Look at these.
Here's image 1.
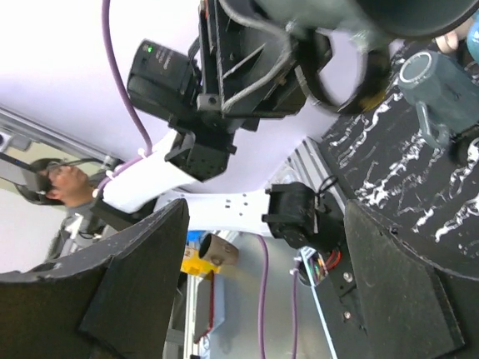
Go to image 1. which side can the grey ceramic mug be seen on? Right.
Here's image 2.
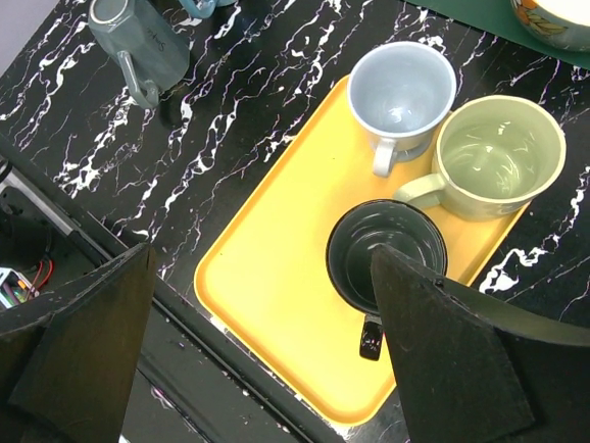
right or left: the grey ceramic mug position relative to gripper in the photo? Left.
